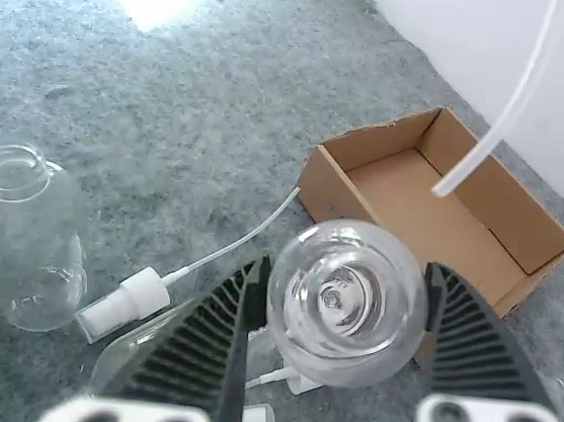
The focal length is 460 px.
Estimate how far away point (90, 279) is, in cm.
28.1
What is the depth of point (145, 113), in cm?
37.3
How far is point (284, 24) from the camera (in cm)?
53.2
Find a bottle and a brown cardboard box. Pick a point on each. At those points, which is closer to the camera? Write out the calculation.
Bottle: pixel (347, 306), depth ≈ 12.3 cm
Brown cardboard box: pixel (375, 174), depth ≈ 45.0 cm
Compare the depths: 12.3 < 45.0
Answer: bottle
